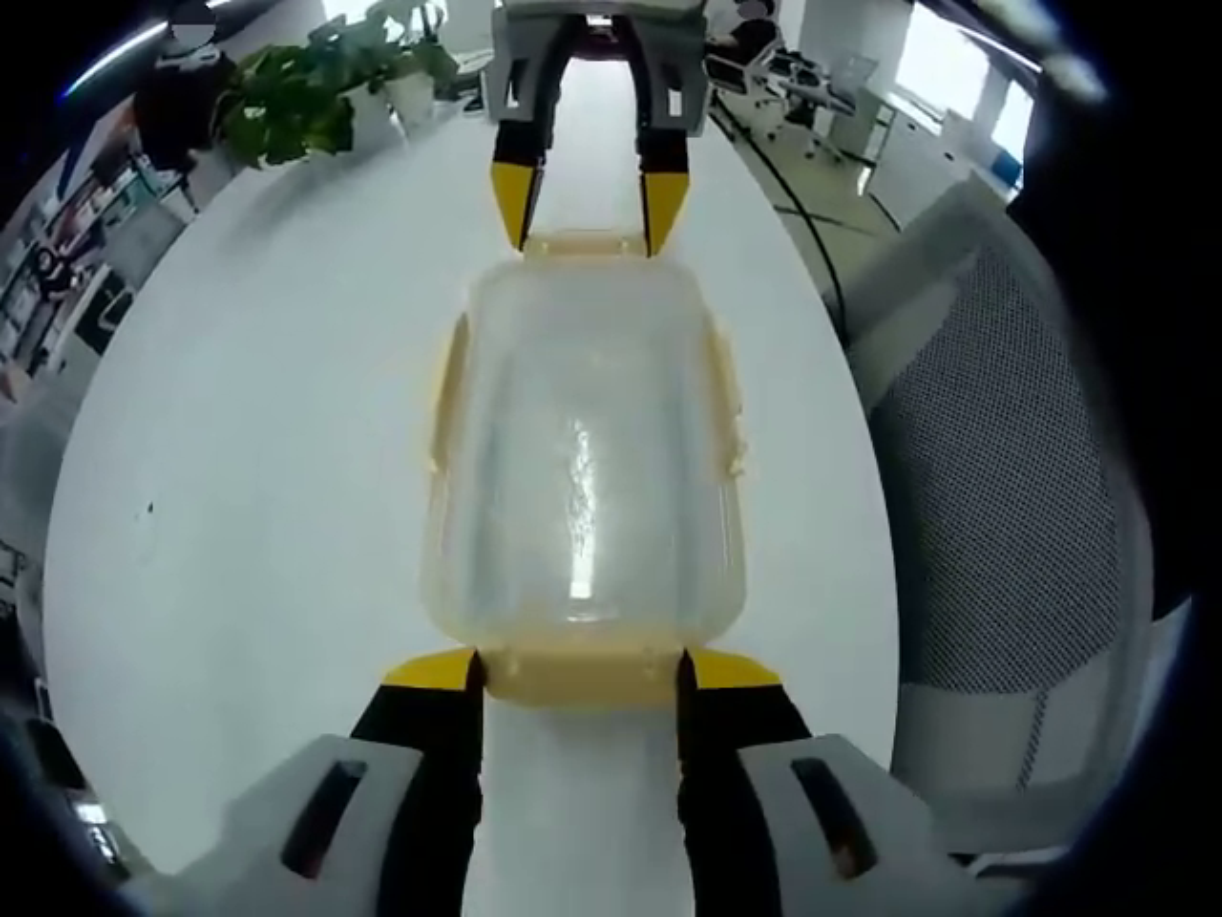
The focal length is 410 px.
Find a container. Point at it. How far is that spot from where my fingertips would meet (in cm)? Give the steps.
Where the fingertips would meet: at (589, 619), depth ~ 12.4 cm
Container: at (583, 539), depth ~ 18.1 cm
Ahead = object depth - fingertip depth = 18.1 - 12.4 = 5.7 cm
Right of the fingertips ~ -0.4 cm
Down from the fingertips ~ -1.6 cm
Distance = sqrt(ahead**2 + right**2 + down**2) = sqrt(5.7**2 + (-0.4)**2 + (-1.6)**2) = 5.9 cm
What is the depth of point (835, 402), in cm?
23.4
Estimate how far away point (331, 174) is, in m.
0.397
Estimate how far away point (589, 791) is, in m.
0.148
